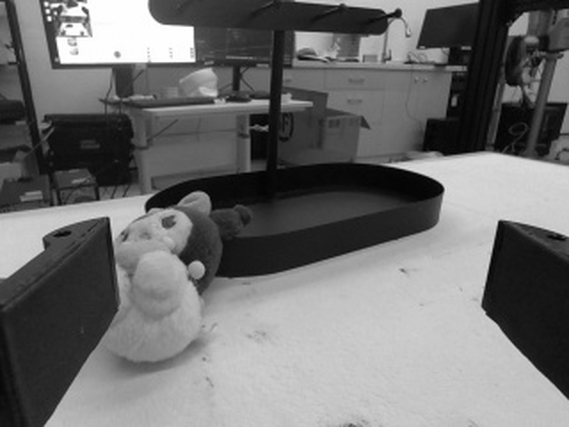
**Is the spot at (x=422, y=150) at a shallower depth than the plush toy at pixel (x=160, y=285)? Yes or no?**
No

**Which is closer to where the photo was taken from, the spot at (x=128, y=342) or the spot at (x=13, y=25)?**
The spot at (x=128, y=342)

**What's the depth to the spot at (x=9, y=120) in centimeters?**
About 236.4 cm

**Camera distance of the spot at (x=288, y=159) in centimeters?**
About 151.9 cm

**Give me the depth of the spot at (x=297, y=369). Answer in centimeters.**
About 18.2 cm

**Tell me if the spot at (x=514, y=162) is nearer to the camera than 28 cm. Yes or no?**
No

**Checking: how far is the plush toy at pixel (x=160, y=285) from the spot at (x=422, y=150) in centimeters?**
About 372.1 cm

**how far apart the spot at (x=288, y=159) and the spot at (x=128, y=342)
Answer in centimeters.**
About 138.5 cm

